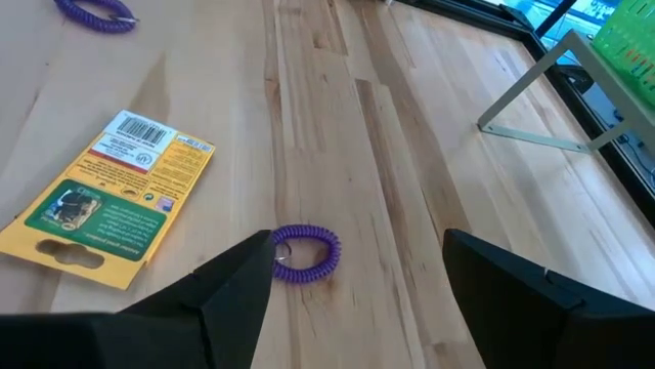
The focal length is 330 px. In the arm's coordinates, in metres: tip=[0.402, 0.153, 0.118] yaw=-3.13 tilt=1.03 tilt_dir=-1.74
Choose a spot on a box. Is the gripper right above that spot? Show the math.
Box: pixel (89, 230)
Going straight down, the gripper lands at: (292, 328)
Gap right in the image ≈ -0.126 m
Gap up in the image ≈ 0.039 m
Image right, in the arm's axes = (cos(yaw), sin(yaw)) = (cos(-3.13), sin(-3.13)) = (-1.000, -0.012)
Image up, in the arm's axes = (-sin(yaw), cos(yaw)) = (0.012, -1.000)
Move = gap right * image right + gap up * image up = -0.126 * (-1.000, -0.012) + 0.039 * (0.012, -1.000) = (0.126, -0.037) m
Goal = tip + move = (0.402, 0.153) + (0.126, -0.037) = (0.528, 0.116) m
Distance to move = sqrt(0.126^2 + (-0.037)^2) = 0.131 m
Lined up (within 0.02 m)? 0.131 >= 0.02, so no
